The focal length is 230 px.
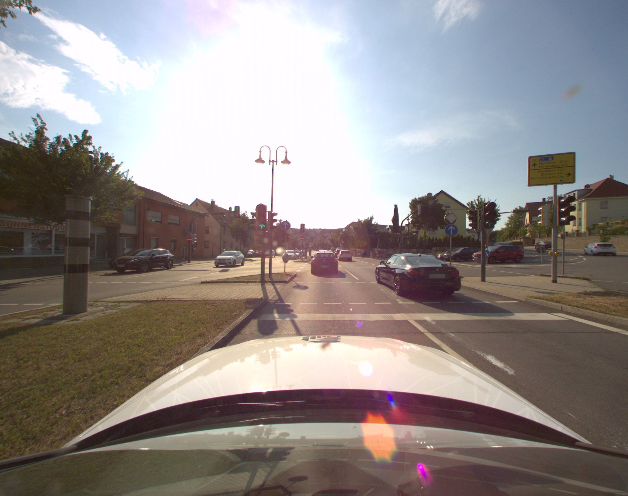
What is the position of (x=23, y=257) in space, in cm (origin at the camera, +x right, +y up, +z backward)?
(-1952, -73, -1556)

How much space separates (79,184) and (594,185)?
7419 cm

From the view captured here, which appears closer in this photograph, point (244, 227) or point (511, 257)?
point (511, 257)

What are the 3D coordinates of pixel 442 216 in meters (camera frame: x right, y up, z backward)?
(17.92, 4.24, -33.84)

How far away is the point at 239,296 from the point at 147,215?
83.4 feet

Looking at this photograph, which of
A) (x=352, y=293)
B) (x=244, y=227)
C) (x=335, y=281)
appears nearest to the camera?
(x=352, y=293)

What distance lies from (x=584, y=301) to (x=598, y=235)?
46735 millimetres

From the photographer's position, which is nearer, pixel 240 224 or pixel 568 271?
pixel 568 271

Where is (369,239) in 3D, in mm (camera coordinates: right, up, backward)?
(9716, 1327, -44491)

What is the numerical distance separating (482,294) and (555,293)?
5.82ft

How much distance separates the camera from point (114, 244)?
22469 millimetres

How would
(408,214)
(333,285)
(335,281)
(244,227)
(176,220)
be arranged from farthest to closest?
1. (244,227)
2. (408,214)
3. (176,220)
4. (335,281)
5. (333,285)

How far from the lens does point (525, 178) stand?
33.0ft

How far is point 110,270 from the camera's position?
1729 centimetres

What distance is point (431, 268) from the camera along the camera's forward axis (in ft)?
22.4

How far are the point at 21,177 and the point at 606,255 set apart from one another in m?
49.6

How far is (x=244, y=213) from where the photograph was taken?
45.2 m

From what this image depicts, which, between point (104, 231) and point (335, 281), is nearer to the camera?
point (335, 281)

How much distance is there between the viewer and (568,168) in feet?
31.3

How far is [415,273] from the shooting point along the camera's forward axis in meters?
6.97

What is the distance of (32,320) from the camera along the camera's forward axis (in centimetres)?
476

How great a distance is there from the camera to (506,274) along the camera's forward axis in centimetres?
1323

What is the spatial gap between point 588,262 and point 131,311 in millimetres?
30083
